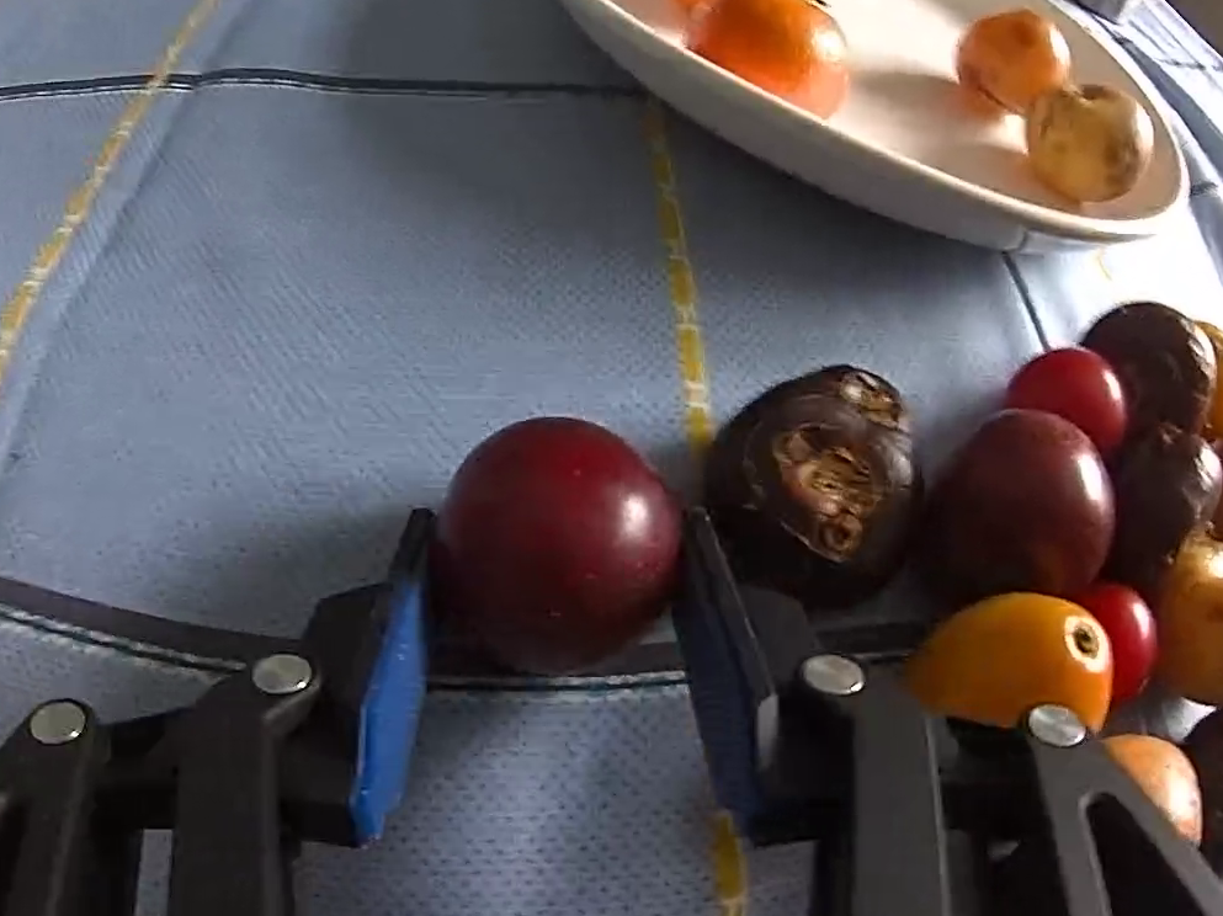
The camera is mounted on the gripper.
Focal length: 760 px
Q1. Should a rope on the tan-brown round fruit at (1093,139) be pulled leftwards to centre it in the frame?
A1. yes

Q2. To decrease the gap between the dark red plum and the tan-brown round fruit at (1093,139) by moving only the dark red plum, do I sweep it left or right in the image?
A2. right

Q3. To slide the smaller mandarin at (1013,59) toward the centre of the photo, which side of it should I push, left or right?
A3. right

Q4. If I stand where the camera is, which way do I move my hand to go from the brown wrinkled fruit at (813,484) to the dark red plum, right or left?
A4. left

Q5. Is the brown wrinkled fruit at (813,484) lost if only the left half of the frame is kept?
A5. yes

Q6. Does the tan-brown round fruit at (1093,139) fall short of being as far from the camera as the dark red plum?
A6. no

